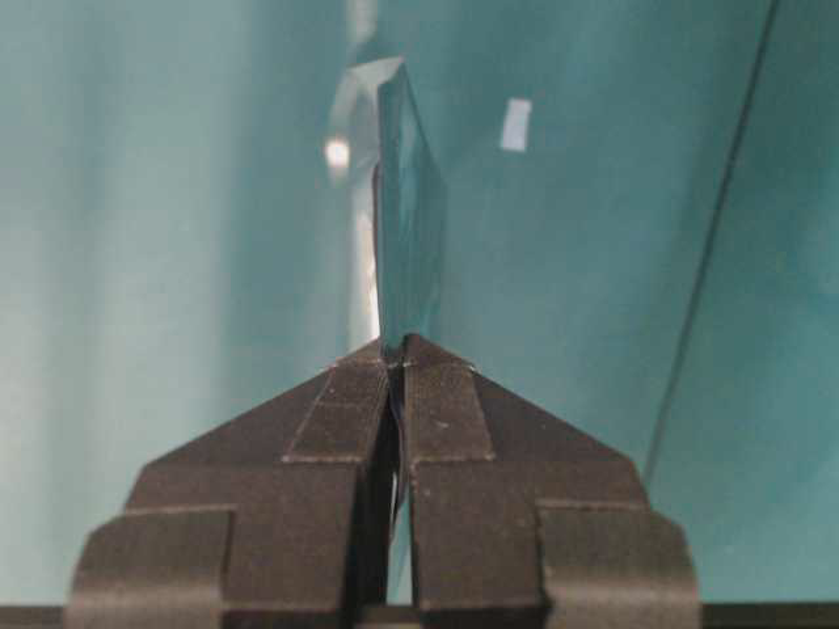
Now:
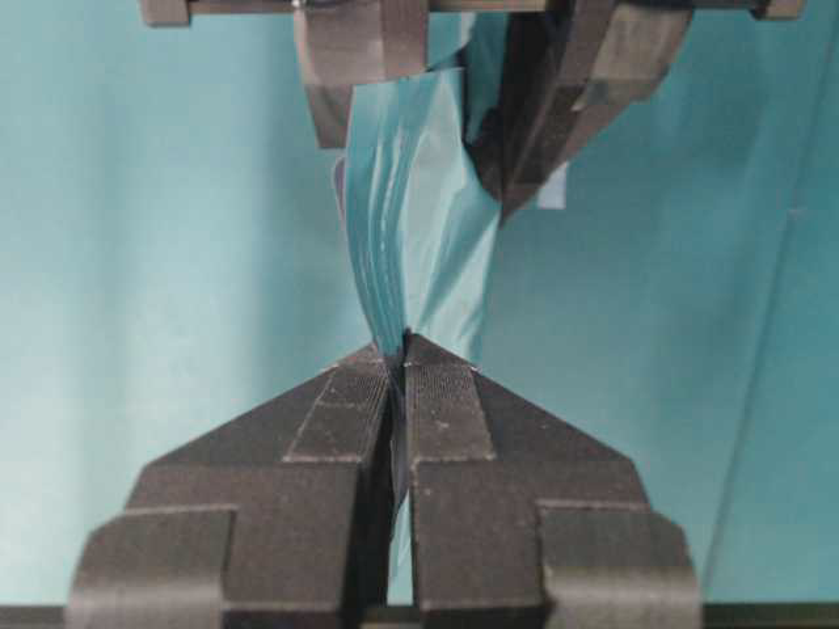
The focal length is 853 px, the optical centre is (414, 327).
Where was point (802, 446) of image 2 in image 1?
[731, 381]
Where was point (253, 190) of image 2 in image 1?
[232, 117]
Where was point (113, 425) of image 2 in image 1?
[84, 345]
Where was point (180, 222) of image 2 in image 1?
[159, 145]
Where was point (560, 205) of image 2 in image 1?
[522, 147]
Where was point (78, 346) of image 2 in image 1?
[52, 265]
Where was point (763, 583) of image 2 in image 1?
[692, 511]
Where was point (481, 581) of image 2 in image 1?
on the gripper
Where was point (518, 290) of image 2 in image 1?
[479, 225]
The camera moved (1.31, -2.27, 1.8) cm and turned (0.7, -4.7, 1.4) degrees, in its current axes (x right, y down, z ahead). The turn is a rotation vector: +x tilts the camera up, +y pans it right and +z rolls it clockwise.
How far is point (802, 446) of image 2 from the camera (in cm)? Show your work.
Same point in image 1: (731, 381)
Lens distortion: small
Without the rotation = (731, 381) rotated by (-0.7, 4.7, -1.4) degrees = (815, 385)
Parallax in y = 385 - 446 = -61 px
Pixels from centre = 385 - 327 = 58 px
Depth = (focal length × move down - pixels from centre × move ahead) / parallax = (853 × (-2.27) - 58 × 1.8) / (-61) = (-1936.31 - 104.4) / (-61) = -2040.71 / (-61) = 33.5 cm
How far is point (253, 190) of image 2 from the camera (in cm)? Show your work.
Same point in image 1: (232, 117)
Lens distortion: small
Without the rotation = (232, 117) rotated by (-0.7, 4.7, -1.4) degrees = (300, 134)
Parallax in y = 134 - 190 = -56 px
Pixels from centre = 134 - 327 = -193 px
Depth = (focal length × move down - pixels from centre × move ahead) / parallax = (853 × (-2.27) - (-193) × 1.8) / (-56) = (-1936.31 - (-347.4)) / (-56) = -1588.91 / (-56) = 28.4 cm
